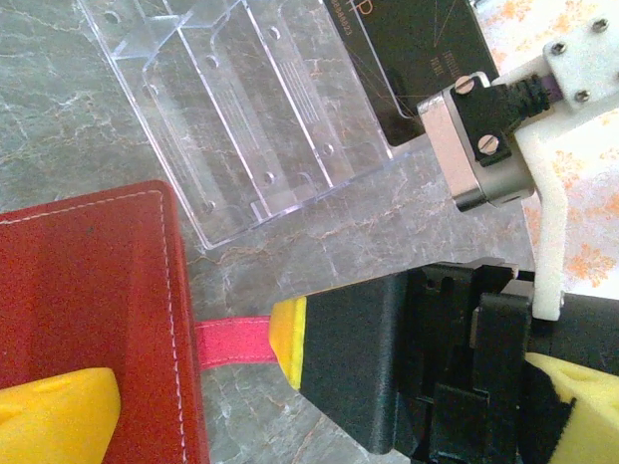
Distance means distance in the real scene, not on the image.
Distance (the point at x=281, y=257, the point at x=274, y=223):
2.0 cm
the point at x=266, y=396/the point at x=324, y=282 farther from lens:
the point at x=324, y=282
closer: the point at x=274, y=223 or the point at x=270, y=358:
the point at x=270, y=358
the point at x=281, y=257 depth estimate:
22.0 cm
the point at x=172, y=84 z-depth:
19.7 cm
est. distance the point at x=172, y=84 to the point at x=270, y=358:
14.3 cm
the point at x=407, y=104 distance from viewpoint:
19.4 cm
